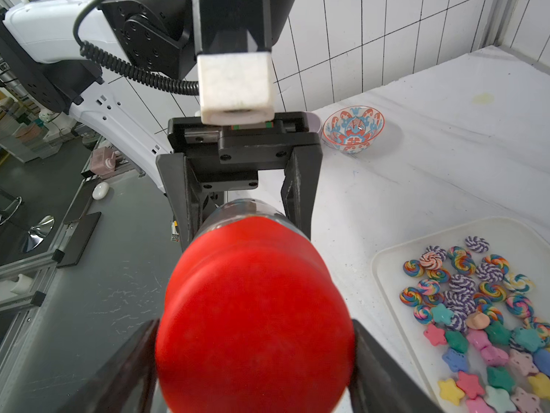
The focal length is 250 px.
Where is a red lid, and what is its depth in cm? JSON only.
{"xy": [256, 341], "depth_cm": 7.2}
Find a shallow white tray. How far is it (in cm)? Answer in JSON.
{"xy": [525, 252], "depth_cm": 33.9}
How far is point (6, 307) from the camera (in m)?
0.624
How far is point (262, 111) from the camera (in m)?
0.099
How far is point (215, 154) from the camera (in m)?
0.183
